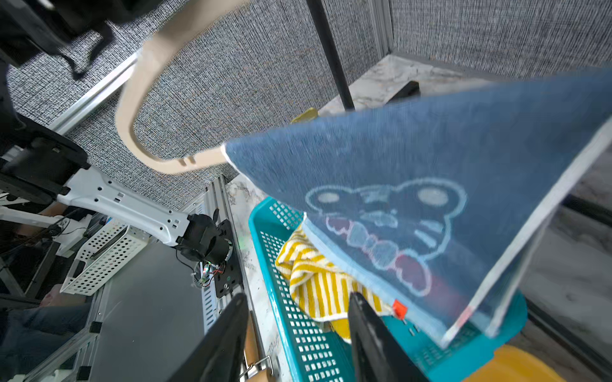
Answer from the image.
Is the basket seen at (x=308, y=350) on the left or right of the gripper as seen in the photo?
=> right
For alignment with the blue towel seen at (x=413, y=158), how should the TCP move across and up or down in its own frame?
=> 0.077 meters right, then 0.039 meters up
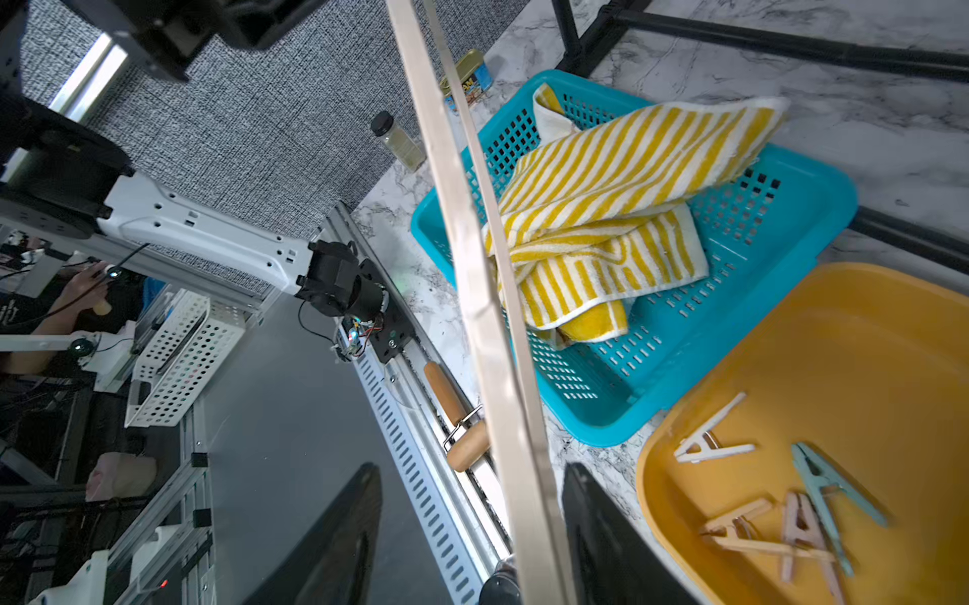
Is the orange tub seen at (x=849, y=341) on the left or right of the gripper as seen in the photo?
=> right
